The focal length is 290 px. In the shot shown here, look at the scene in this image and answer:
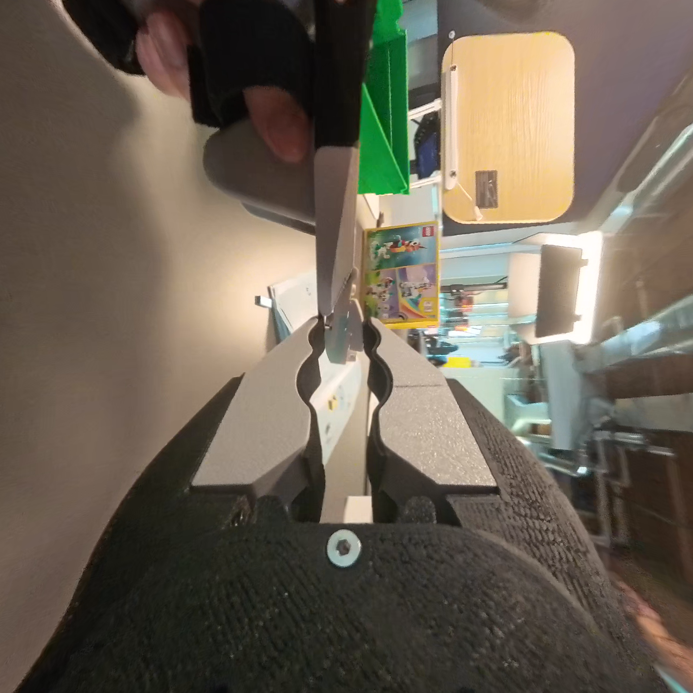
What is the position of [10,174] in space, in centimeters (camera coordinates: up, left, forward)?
(6.6, 12.8, 11.1)

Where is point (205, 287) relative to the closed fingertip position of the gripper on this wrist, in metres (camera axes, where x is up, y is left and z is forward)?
(0.027, 0.097, 0.046)

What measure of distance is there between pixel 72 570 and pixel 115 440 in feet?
0.18

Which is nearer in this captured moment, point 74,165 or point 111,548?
point 111,548

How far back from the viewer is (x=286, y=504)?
7.2cm

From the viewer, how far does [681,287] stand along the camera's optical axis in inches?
115.63

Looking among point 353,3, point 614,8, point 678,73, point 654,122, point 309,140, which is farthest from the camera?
point 654,122

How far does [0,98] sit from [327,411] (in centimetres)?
31.7

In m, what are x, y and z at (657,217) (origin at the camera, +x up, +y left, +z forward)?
(1.280, -3.080, 2.883)

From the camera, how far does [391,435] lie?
0.07 meters

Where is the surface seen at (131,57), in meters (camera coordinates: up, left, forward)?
(0.119, 0.088, 0.119)

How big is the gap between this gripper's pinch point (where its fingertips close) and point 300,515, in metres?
0.24

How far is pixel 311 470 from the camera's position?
7.4cm

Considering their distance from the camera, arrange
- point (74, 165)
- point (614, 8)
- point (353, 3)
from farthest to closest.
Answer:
1. point (614, 8)
2. point (74, 165)
3. point (353, 3)

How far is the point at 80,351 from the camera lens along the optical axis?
13.2cm

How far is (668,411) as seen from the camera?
2674 mm

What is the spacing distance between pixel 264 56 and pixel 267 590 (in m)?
0.14

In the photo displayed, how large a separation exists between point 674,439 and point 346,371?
4.32 meters

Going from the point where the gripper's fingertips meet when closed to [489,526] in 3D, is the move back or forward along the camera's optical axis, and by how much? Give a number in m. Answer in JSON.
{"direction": "back", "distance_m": 0.097}

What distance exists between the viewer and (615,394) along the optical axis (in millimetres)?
4046

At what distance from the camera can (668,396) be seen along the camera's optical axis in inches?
105.27

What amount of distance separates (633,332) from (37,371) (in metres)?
4.28

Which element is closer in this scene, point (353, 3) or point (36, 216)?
point (353, 3)

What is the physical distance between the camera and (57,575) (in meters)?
0.12

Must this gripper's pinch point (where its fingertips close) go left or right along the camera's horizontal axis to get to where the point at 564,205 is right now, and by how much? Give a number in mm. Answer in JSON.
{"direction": "right", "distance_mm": 402}

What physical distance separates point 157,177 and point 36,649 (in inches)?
8.87

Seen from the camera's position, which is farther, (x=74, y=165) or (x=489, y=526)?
(x=74, y=165)
